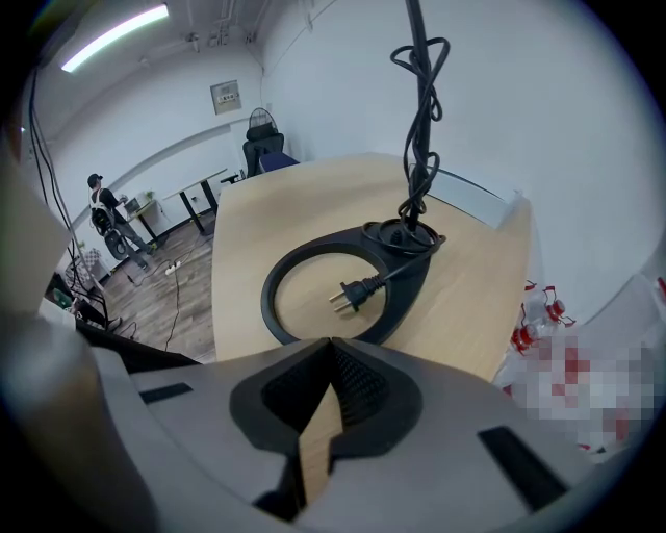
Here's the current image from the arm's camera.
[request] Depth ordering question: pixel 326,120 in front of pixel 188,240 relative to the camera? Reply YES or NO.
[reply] YES
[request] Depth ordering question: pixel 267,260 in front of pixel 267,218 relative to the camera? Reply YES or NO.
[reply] YES
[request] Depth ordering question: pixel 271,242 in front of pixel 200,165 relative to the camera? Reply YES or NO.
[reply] YES
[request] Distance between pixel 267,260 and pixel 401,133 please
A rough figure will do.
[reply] 1062 millimeters
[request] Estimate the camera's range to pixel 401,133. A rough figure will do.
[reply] 740 millimeters
